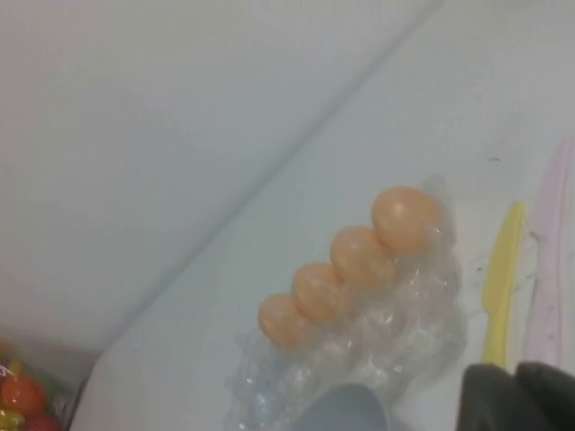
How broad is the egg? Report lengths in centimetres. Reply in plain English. 4.4 cm wide.
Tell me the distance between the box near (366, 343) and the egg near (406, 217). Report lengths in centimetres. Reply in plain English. About 9.5 cm, straight-line.
